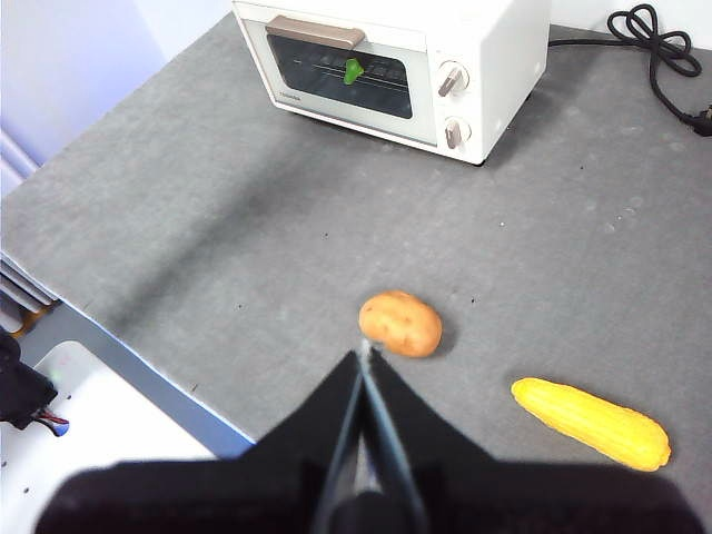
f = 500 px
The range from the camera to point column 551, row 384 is 0.465 metres.
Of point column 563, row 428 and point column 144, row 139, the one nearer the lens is point column 563, row 428.
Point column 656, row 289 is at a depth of 0.530 metres.
